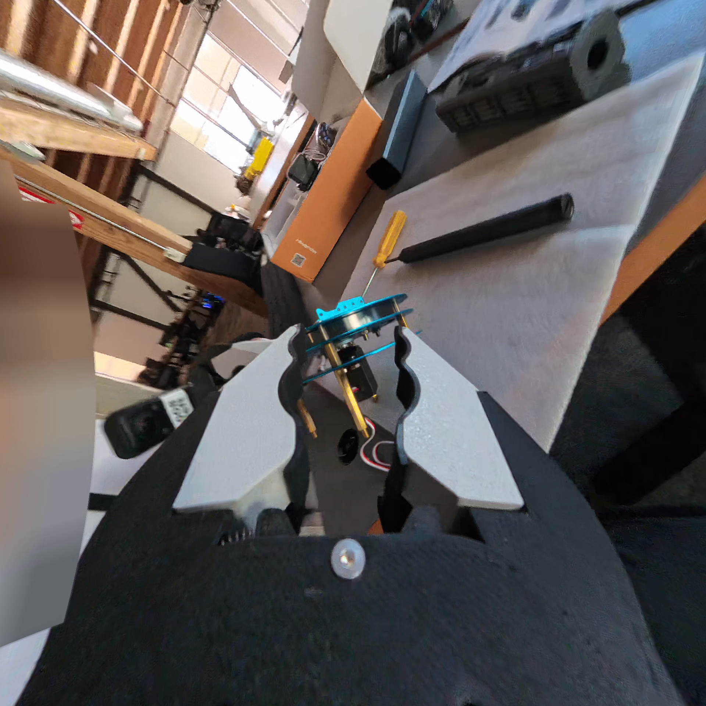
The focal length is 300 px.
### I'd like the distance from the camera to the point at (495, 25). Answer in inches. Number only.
13.4

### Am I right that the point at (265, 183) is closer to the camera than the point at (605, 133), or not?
No

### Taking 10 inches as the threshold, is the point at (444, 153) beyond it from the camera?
Yes

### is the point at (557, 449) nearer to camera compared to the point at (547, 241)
No

